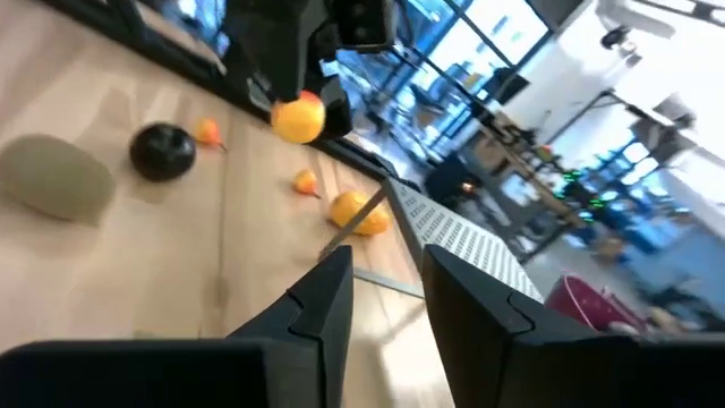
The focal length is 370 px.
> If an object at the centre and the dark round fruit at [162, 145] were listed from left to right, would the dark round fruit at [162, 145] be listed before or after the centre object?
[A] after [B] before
[B]
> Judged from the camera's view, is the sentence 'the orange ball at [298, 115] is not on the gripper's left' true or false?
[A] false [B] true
[A]
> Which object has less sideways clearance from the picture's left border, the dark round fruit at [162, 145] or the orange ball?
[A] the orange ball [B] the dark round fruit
[B]
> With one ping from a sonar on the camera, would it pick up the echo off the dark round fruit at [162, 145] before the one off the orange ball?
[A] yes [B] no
[B]
